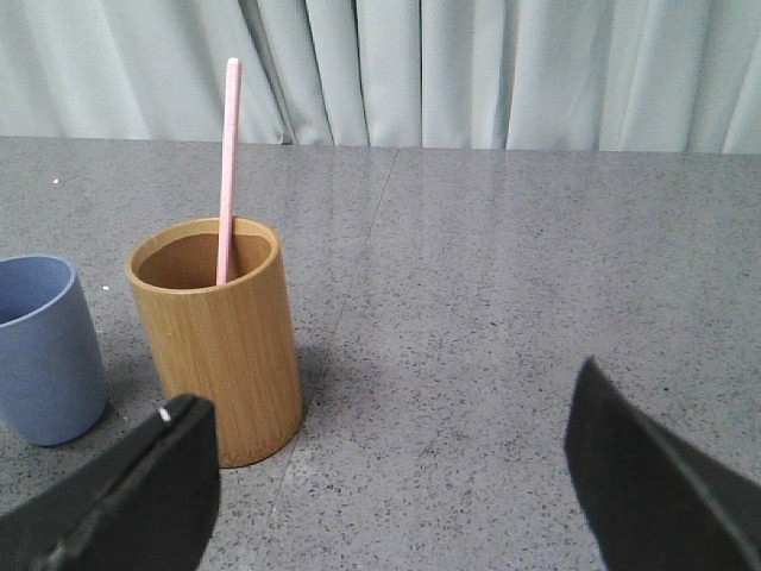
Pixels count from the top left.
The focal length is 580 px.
(1) What distance separates the tan bamboo holder located at column 220, row 339 from the camera?
Solution: about 30.5 centimeters
(2) How long is it, the tan bamboo holder located at column 220, row 339?
Solution: about 14.9 centimeters
(3) Quick check: width of the tan bamboo holder located at column 220, row 339?
Solution: about 7.7 centimeters
(4) Depth to the cup located at column 51, row 365, please.
Solution: about 34.0 centimeters
